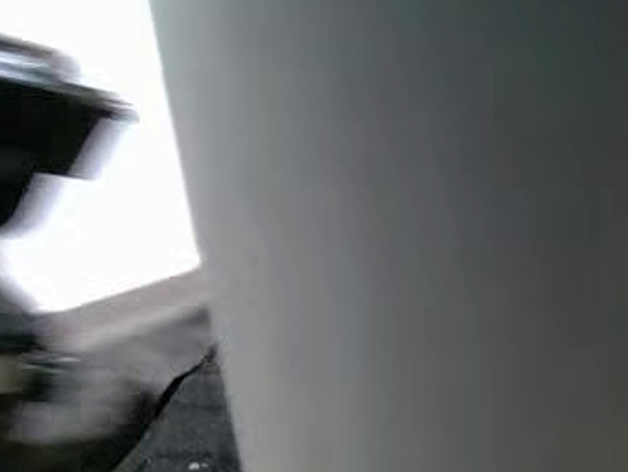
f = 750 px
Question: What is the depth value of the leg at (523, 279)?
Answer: 4.1 centimetres

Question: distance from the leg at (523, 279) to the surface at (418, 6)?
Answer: 1.6 centimetres

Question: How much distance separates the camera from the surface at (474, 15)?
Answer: 3.8 centimetres

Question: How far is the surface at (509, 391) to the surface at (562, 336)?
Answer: 0.5 centimetres

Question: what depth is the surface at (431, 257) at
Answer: 4.2 centimetres

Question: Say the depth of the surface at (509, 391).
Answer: 4.3 centimetres

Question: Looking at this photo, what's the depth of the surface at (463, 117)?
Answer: 3.9 centimetres

